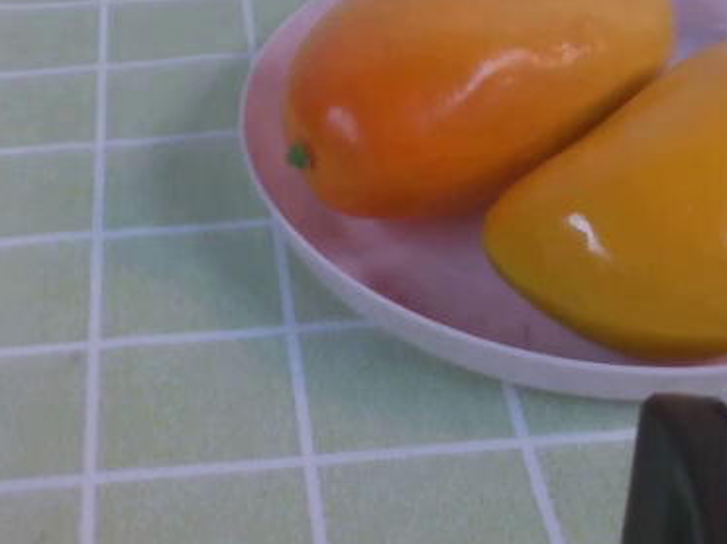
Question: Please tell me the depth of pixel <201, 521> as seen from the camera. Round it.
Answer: 10 in

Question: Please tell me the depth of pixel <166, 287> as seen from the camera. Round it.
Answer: 12 in

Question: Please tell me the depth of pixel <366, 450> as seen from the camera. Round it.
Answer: 10 in

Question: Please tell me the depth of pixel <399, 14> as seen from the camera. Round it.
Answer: 11 in

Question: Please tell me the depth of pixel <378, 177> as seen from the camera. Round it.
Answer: 11 in

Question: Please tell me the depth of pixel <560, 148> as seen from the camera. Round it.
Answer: 11 in

